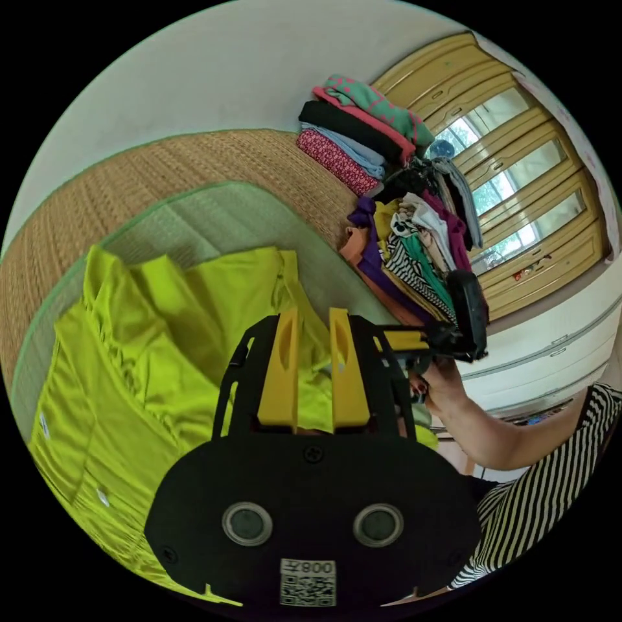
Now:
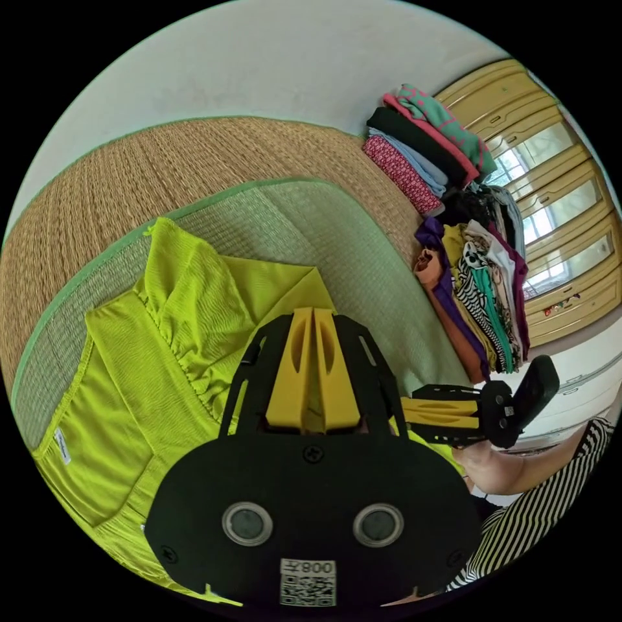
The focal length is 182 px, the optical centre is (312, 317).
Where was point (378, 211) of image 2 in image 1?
[299, 200]
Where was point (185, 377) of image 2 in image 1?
[109, 356]
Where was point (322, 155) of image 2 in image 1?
[244, 158]
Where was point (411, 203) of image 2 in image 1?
[348, 187]
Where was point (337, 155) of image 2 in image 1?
[262, 155]
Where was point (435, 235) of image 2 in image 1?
[367, 213]
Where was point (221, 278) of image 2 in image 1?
[125, 283]
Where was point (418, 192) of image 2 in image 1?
[352, 176]
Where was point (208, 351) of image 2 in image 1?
[120, 335]
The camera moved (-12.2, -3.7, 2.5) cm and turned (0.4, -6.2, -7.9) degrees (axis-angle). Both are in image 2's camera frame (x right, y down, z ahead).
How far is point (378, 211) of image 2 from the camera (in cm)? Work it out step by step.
Match in image 1: (299, 200)
Lens distortion: too large to triangulate
Estimated depth ≈ 43.7 cm
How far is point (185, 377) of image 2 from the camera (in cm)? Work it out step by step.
Match in image 1: (109, 356)
Lens distortion: too large to triangulate
Estimated depth ≈ 13.3 cm
